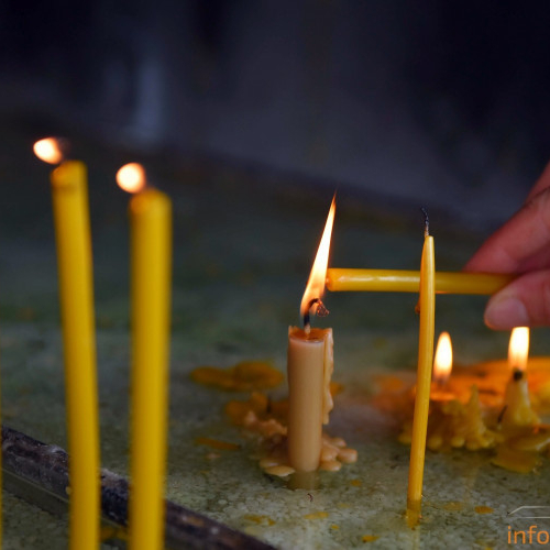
### Depth reading at the cream-colored candle at (310, 374)? Use a full sentence.
The distance from the camera to the cream-colored candle at (310, 374) is 20.8 inches.

### If you measured straight from the cream-colored candle at (310, 374) to pixel (296, 463) with a ruler, what would you get? Use a full sentence.
The actual distance between the cream-colored candle at (310, 374) and pixel (296, 463) is close to 2.1 inches.

### In the actual world, pixel (388, 454) is how far from pixel (195, 416)? Use a full sentence.
The distance separating pixel (388, 454) and pixel (195, 416) is roughly 4.0 inches.

### Find the depth of pixel (388, 454). Use a full sentence.
The camera is separated from pixel (388, 454) by 23.6 inches.

### Checking: how far is pixel (345, 461) from my camera right now? Use a full sentence.
The camera is separated from pixel (345, 461) by 22.9 inches.

### Quick one: depth of pixel (195, 416)? Use a full sentence.
The camera sees pixel (195, 416) at a depth of 25.4 inches.

### Camera distance of pixel (296, 463)? Use a full sentence.
The distance from the camera to pixel (296, 463) comes out to 22.1 inches.

